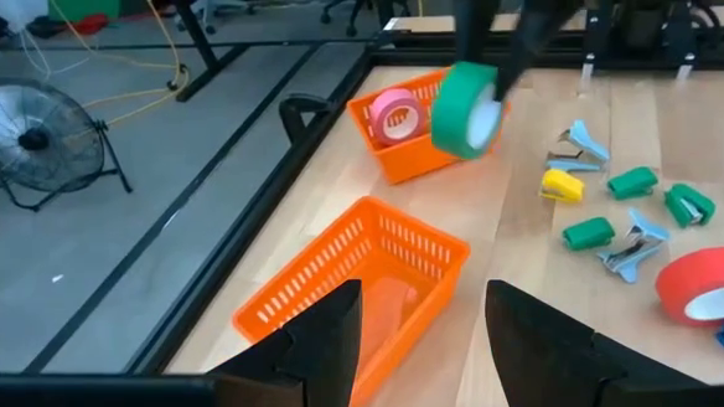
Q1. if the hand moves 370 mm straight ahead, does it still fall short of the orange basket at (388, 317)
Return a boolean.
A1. False

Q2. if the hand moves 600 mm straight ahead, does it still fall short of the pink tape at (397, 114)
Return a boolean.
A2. False

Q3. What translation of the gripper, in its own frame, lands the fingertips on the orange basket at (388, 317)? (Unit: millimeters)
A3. 8 mm left, 130 mm down, 194 mm forward

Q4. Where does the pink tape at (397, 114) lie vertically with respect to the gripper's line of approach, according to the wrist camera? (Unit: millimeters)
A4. 20 mm up

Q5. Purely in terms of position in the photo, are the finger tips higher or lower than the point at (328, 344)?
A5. Higher

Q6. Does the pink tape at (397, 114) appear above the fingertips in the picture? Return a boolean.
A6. True

